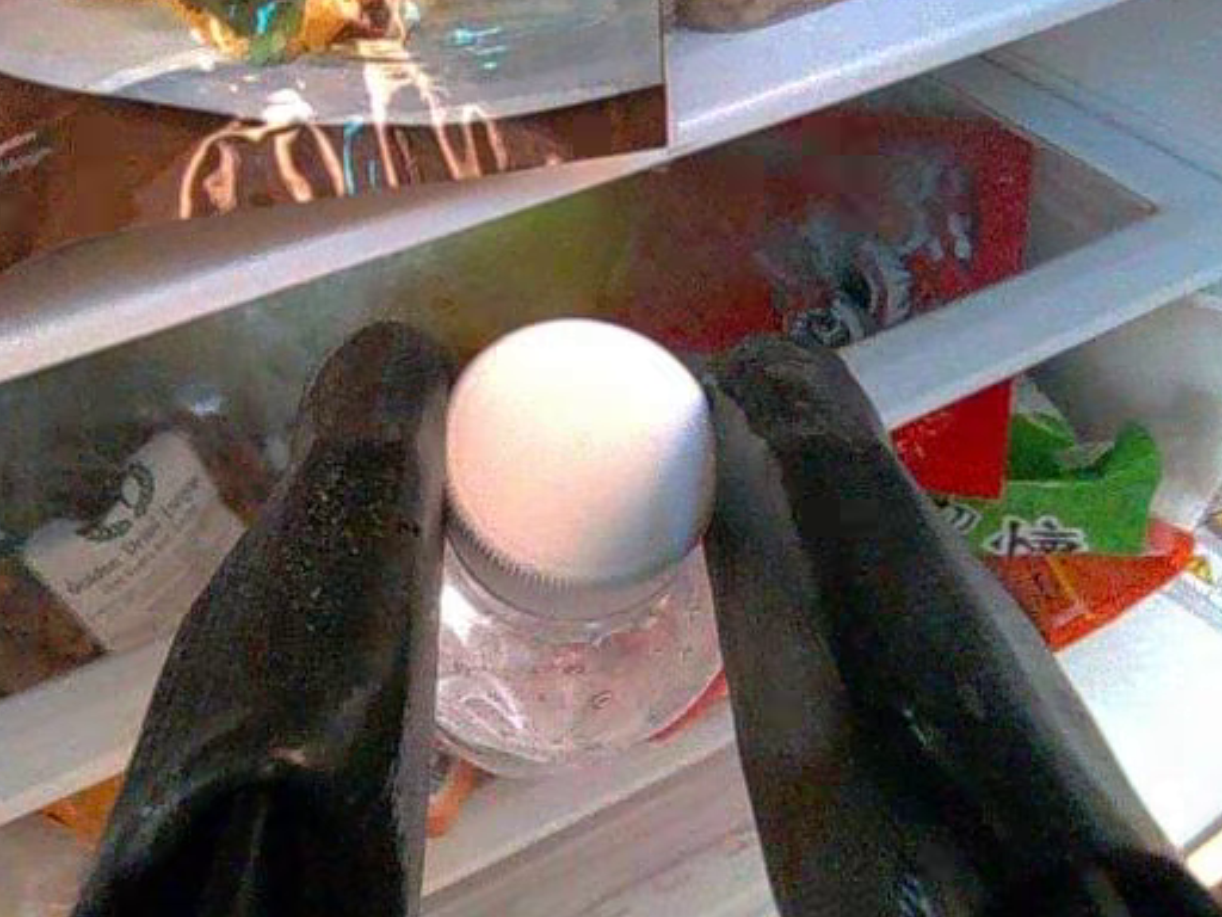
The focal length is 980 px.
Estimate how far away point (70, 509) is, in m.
0.23
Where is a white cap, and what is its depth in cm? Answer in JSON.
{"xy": [578, 454], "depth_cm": 9.0}
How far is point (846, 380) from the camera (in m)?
0.09
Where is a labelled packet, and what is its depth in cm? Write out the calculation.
Pixel: (127, 538)
Opposite edges: (69, 611), (216, 489)
Size in pixels = √((216 - 69)² + (611 - 489)²) = 191 px
Physical size ≈ 4.4 cm
Depth = focal length · physical size / size in pixels = 980 · 4.4 / 191 = 22.6 cm
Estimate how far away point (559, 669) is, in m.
0.10
